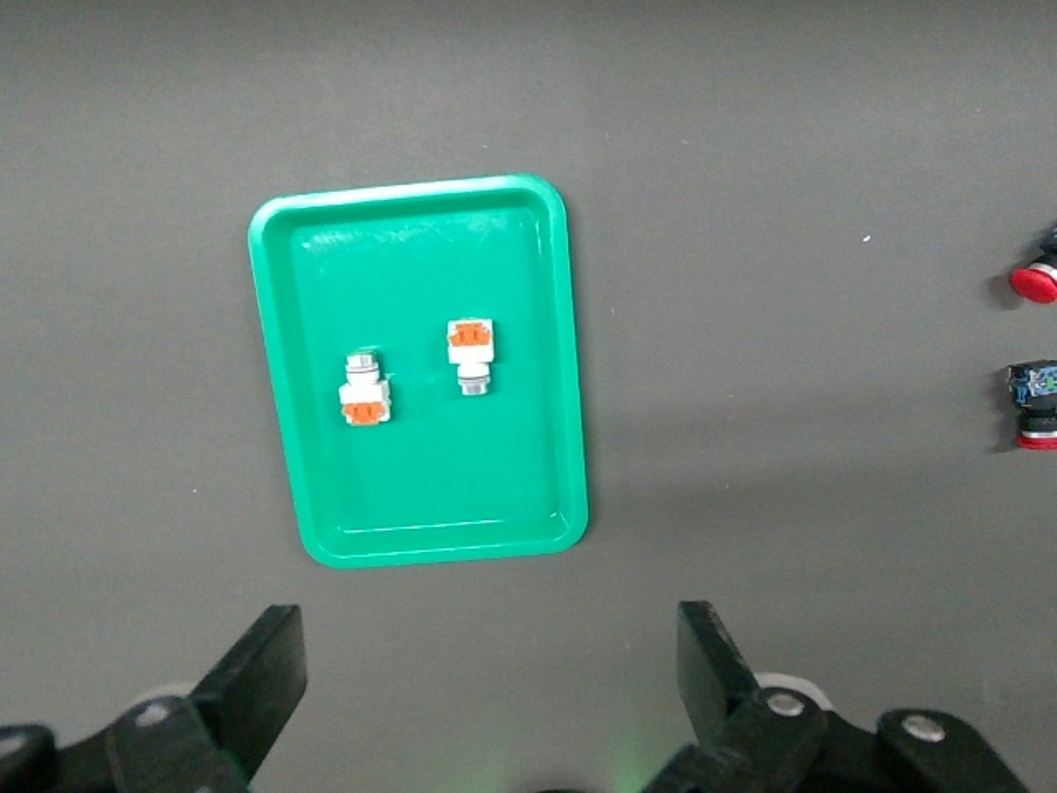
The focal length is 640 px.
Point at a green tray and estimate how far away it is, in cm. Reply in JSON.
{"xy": [464, 478], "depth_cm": 59.9}
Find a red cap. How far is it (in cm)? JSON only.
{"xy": [1029, 281], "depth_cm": 53.7}
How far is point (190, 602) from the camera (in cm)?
63.2
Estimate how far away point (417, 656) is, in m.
0.64
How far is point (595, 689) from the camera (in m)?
0.65
